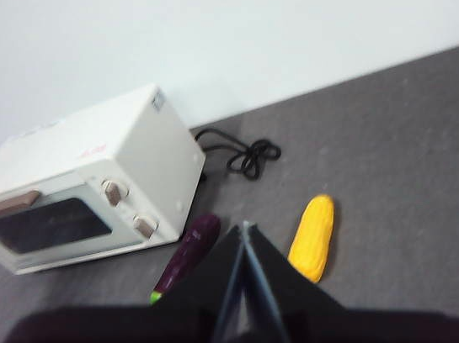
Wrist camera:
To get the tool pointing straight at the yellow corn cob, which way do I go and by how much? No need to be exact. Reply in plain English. In the wrist camera view, aligning the jaws with the yellow corn cob takes a move of 74mm right and 190mm down.
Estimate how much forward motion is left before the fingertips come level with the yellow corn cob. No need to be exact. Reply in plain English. The approach depth from the fingertips to the yellow corn cob is about 265mm.
